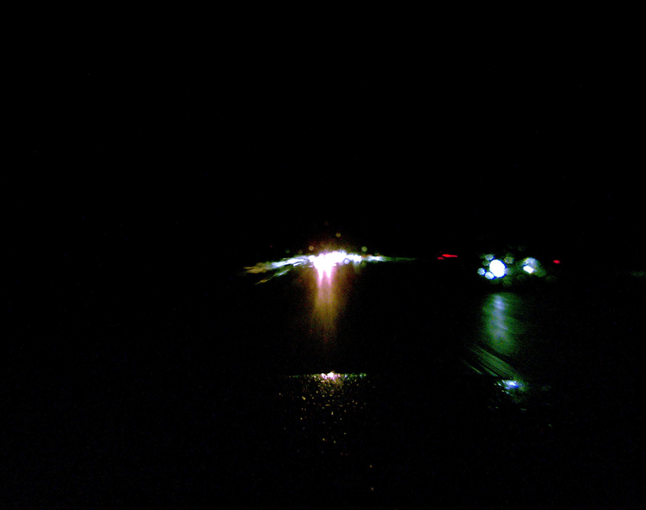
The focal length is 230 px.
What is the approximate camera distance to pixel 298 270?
1035 inches

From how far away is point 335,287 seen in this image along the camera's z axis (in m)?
11.3

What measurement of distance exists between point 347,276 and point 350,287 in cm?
617

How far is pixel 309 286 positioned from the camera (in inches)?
489

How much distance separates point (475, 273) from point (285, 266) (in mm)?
25210

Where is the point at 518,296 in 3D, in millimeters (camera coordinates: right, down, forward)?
(6928, 1377, 8079)

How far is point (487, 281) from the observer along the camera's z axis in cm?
1127

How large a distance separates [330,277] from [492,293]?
33.8 ft

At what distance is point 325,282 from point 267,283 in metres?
3.74

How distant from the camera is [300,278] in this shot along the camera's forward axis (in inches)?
654

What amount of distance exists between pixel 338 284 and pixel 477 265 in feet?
23.4

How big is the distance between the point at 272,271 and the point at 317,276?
762 centimetres

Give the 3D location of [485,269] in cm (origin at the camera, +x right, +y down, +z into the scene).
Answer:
(782, 58, 1104)

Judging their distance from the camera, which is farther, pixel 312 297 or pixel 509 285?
pixel 509 285

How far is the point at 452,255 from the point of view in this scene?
1314 centimetres

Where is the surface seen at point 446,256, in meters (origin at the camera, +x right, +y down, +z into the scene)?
(7.04, -0.05, 13.10)

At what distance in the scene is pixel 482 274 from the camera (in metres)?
11.0

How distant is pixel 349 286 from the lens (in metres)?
11.9

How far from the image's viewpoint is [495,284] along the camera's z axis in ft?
35.9
